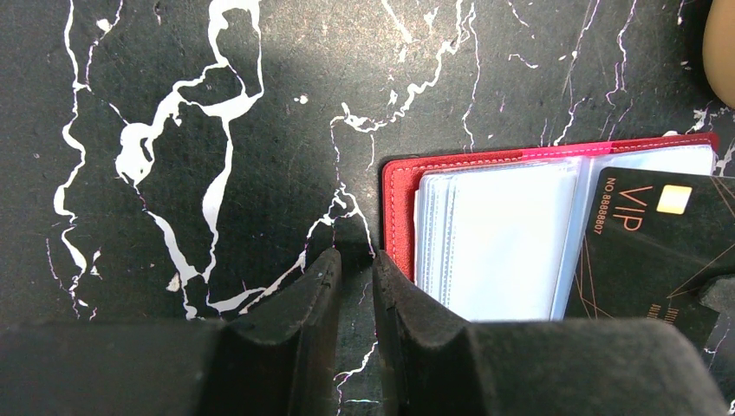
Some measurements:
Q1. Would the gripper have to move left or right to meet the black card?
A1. Right.

